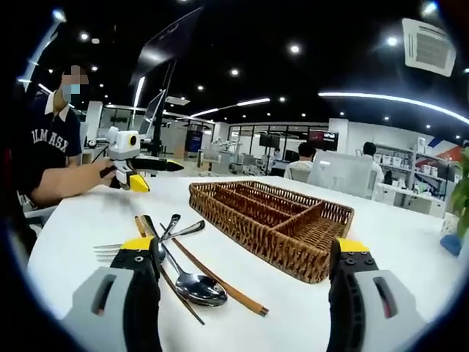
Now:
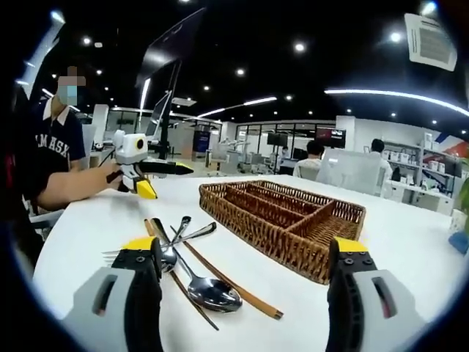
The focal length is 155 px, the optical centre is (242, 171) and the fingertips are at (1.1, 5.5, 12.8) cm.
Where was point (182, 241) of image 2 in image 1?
[171, 238]
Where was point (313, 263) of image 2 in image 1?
[298, 262]
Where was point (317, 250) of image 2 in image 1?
[302, 249]
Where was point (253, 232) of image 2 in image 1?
[241, 231]
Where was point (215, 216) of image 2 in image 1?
[204, 215]
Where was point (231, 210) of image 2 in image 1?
[220, 209]
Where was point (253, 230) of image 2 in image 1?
[241, 229]
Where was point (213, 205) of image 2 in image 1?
[202, 204]
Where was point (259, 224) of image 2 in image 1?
[246, 223]
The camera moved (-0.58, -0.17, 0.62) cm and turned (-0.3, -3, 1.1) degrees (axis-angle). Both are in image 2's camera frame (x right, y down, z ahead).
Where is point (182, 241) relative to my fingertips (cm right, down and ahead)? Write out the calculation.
Same point in image 1: (171, 238)
Lens distortion: too large to triangulate
Estimated depth ≈ 21.2 cm
Right of the camera ≈ -9.4 cm
Down from the camera ≈ 11.0 cm
Offset = (right, down, depth) - fingertips = (-9.4, 11.0, 21.2) - (1.1, 5.5, 12.8) = (-10.5, 5.5, 8.4) cm
If I closed now, would that point be between the fingertips? no
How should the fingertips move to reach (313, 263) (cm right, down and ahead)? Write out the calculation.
Same point in image 1: (298, 262)
Lens distortion: too large to triangulate
Estimated depth ≈ 14.9 cm
Right of the camera ≈ 8.5 cm
Down from the camera ≈ 11.2 cm
Offset = (right, down, depth) - fingertips = (8.5, 11.2, 14.9) - (1.1, 5.5, 12.8) = (7.4, 5.7, 2.1) cm
If I closed now, would that point be between the fingertips? no
